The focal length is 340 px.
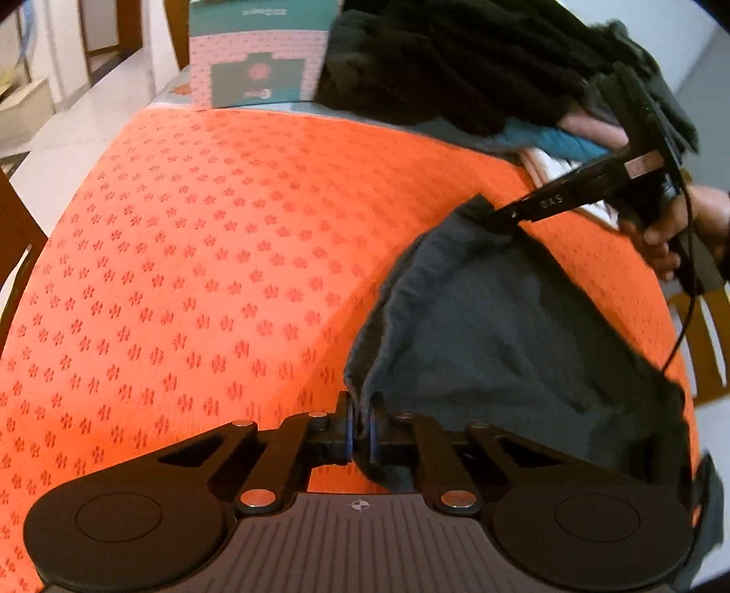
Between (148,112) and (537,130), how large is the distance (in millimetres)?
522

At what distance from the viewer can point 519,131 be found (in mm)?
375

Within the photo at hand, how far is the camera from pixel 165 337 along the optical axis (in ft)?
0.769

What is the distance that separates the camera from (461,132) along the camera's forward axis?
39.8 centimetres

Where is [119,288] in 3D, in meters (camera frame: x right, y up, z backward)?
(-0.208, 0.021, -0.240)

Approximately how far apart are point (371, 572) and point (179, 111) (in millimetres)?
491

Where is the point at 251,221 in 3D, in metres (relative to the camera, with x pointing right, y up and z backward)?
(-0.101, 0.083, -0.293)

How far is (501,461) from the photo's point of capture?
72 millimetres

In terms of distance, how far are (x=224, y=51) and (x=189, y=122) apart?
3.96 inches

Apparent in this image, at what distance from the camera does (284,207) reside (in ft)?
1.018

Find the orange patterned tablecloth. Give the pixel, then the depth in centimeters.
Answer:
(205, 256), 26.9 centimeters

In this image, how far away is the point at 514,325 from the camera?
0.280 meters

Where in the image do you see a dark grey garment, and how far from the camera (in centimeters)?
(493, 329), 26.5 centimeters

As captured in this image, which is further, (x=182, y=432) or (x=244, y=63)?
(x=244, y=63)

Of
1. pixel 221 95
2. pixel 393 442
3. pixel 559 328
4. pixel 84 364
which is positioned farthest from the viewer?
pixel 221 95

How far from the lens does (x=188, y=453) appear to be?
2.98 inches

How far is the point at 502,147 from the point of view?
404mm

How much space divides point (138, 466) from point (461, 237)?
282 mm

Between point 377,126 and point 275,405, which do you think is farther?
point 377,126
